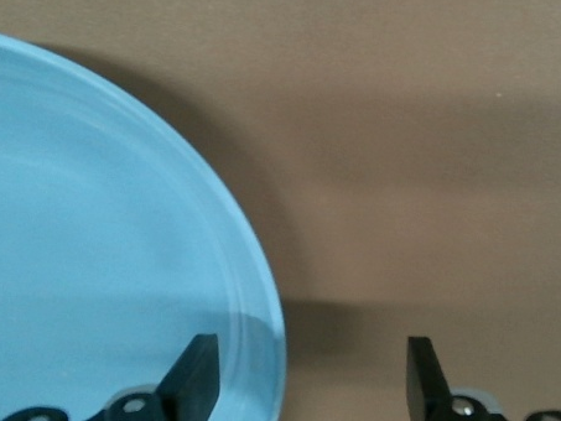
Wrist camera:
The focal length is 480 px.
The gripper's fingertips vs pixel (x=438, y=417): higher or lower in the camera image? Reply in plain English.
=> The gripper's fingertips are higher in the camera image.
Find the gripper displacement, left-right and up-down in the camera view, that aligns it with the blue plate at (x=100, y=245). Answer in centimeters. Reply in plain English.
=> The gripper is lined up with the blue plate once it moves 7.3 centimetres left and 3.9 centimetres up.
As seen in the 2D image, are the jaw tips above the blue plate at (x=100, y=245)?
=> No.
